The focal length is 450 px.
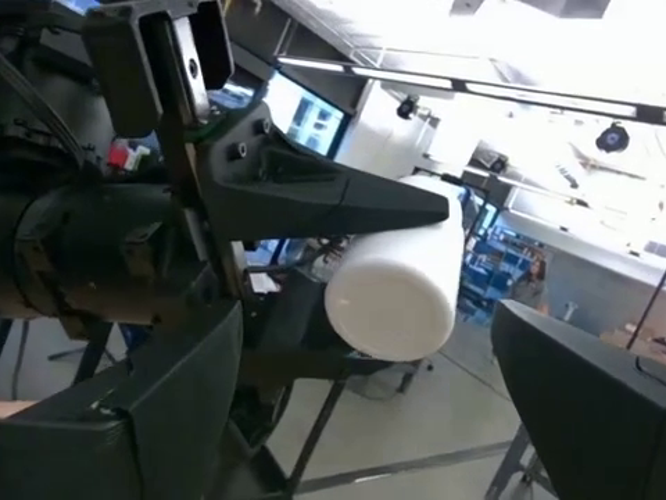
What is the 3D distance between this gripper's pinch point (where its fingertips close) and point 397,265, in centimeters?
2.7

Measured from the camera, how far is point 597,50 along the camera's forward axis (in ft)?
9.367

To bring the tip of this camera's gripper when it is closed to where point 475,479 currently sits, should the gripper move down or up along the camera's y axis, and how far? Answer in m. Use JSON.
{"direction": "down", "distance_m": 1.485}

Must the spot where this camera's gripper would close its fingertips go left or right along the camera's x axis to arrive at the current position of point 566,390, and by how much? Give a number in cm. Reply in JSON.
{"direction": "right", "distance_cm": 3.0}

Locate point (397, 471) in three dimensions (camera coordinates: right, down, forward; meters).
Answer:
(0.382, 1.307, 2.657)

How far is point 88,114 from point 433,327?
183mm

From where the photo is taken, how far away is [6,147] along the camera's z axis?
19.5 centimetres

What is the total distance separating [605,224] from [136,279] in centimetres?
490.7

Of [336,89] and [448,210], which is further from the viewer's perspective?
[336,89]

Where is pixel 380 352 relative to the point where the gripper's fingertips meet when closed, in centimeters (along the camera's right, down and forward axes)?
(0.4, 1.5, 3.6)

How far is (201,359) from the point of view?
0.079 meters

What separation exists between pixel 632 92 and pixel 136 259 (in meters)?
3.750

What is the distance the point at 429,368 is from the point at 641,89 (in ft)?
10.344

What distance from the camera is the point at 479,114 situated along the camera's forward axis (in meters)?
4.564

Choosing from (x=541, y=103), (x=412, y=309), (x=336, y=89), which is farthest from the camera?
(x=336, y=89)

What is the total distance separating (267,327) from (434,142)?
4.790 meters

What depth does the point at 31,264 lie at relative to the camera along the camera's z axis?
16.9 cm

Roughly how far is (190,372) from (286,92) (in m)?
5.028

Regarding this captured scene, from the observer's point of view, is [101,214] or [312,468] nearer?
[101,214]

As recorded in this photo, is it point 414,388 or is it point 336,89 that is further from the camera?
point 336,89

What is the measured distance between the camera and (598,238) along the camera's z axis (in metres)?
4.277

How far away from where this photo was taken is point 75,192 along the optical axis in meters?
0.186

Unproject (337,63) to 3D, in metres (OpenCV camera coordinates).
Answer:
(0.052, -1.912, 4.602)

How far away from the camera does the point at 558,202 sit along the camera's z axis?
443.5 centimetres

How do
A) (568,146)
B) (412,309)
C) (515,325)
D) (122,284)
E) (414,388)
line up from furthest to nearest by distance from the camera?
(568,146)
(414,388)
(122,284)
(412,309)
(515,325)

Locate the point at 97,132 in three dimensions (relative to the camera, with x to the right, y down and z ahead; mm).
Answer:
(-110, -55, 210)

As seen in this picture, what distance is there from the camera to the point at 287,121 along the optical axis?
190.35 inches
